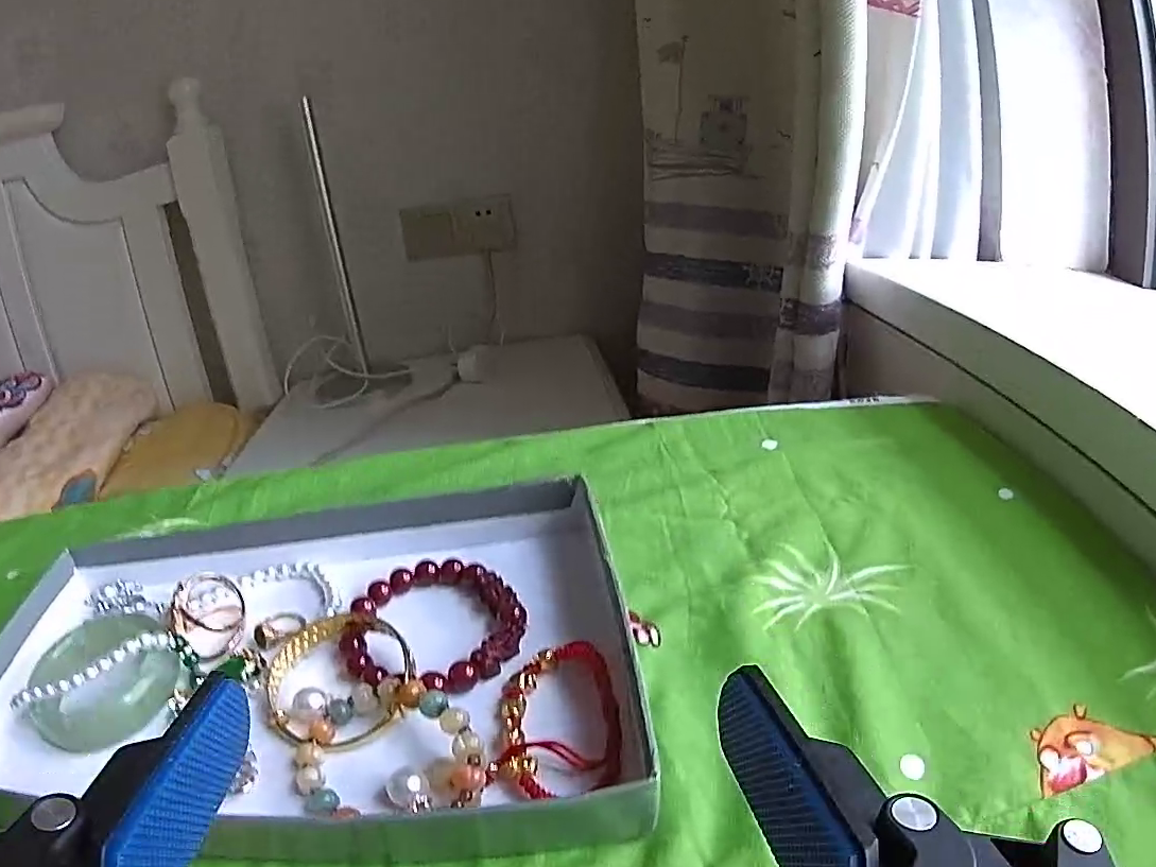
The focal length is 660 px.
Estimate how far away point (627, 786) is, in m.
0.157
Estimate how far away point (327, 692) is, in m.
0.246
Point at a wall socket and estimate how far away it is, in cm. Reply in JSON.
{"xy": [471, 224], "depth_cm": 96.1}
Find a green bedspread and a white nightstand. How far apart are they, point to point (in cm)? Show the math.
Green bedspread: at (944, 618), depth ≈ 21.8 cm
White nightstand: at (548, 382), depth ≈ 87.8 cm
Gap in the image plane ≈ 23.9 cm
Depth gap = 87.8 - 21.8 = 66.0 cm
Total distance = √(gap in the image plane² + depth gap²) = √(23.9² + 66.0²) = 70.2 cm
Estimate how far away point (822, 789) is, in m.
0.073
